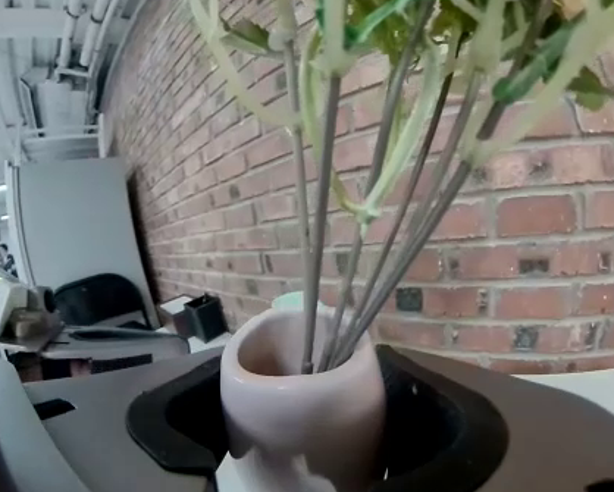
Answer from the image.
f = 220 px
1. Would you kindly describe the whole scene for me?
A vase holding several plant stems with green leaves stands in the foreground, between the dark jaws of a gripper. Behind it is a long brick wall, with a chair, a pale panel and some desk items further back on the left. White pipes run along the ceiling in the upper left.
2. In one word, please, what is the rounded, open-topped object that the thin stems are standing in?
Vase
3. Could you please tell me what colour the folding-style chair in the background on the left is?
The chair in the background is black.
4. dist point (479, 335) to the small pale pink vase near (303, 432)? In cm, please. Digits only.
33.2
